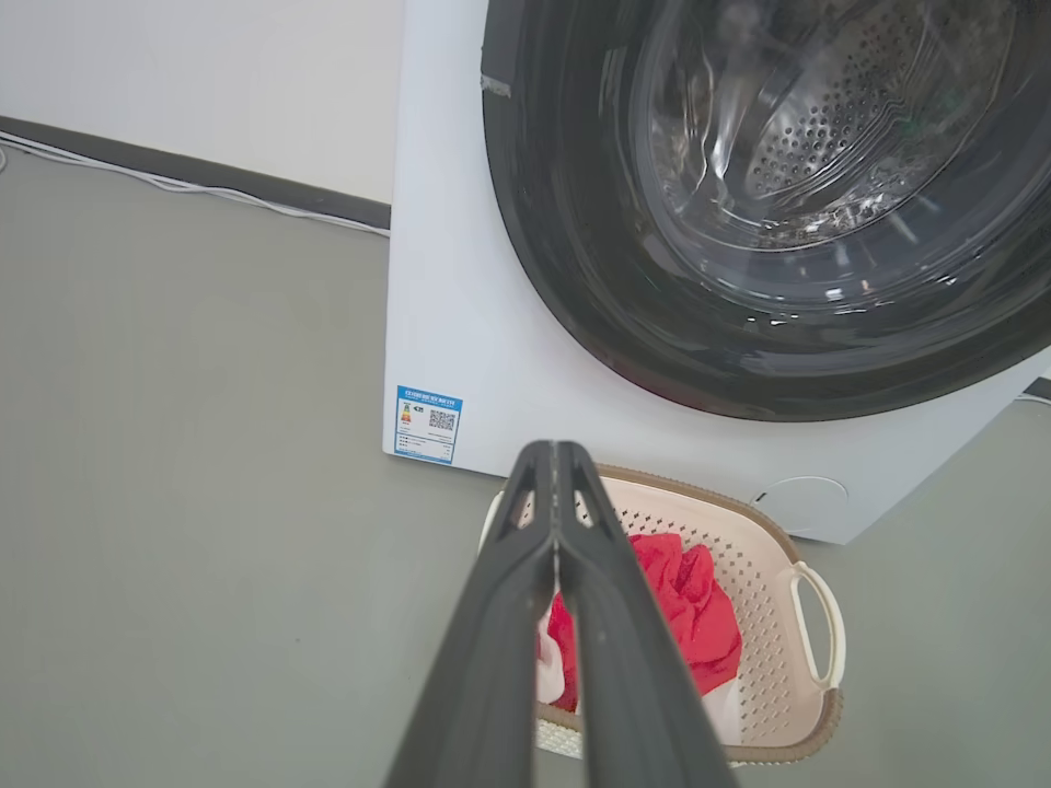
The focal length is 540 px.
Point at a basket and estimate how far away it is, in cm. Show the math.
Position in the image: (790, 696)
Endpoints: (694, 487), (815, 751)
Span in the image = √((815 - 694)² + (751 - 487)²) = 290 px
Real span ≈ 22.9 cm
Depth = focal length × real span / span in the image = 540 × 22.9 / 290 = 42.6 cm
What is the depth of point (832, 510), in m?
0.633
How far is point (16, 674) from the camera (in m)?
0.390
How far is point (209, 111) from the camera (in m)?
0.965
